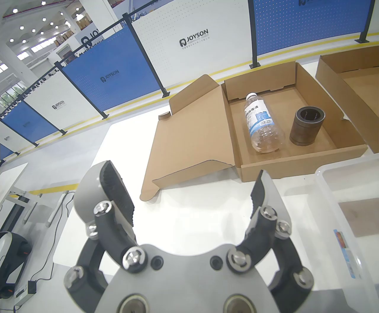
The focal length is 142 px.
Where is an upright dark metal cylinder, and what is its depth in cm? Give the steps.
Pixel: (306, 125)
Edges: (302, 146), (312, 106)
Size in the image = sqrt((312 - 302)**2 + (146 - 106)**2) = 41 px
Real size ~ 8.3 cm
Depth = focal length * real size / size in the image = 142 * 8.3 / 41 = 28.7 cm
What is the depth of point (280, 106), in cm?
38.8
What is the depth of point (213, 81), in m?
0.441
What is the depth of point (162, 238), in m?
0.310
